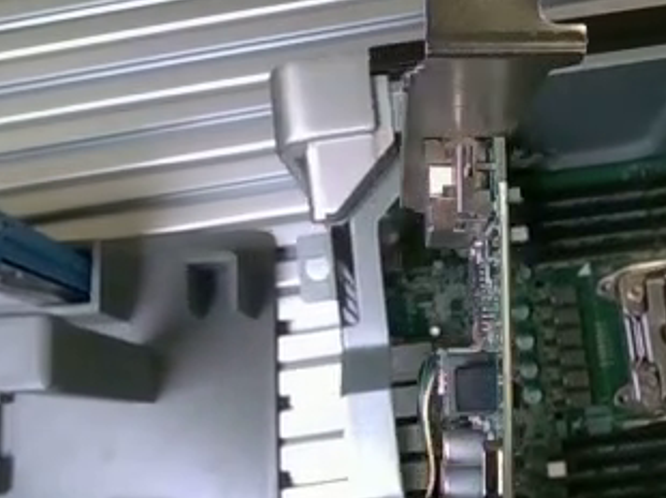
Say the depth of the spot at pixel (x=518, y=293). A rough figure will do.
0.42 m
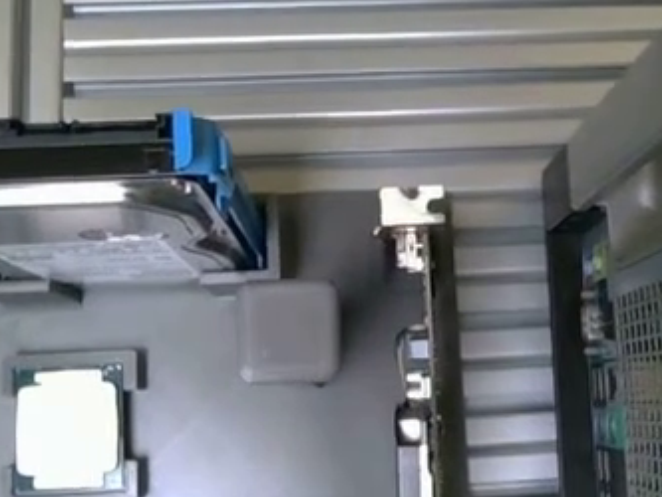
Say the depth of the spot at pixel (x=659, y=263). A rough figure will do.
0.26 m
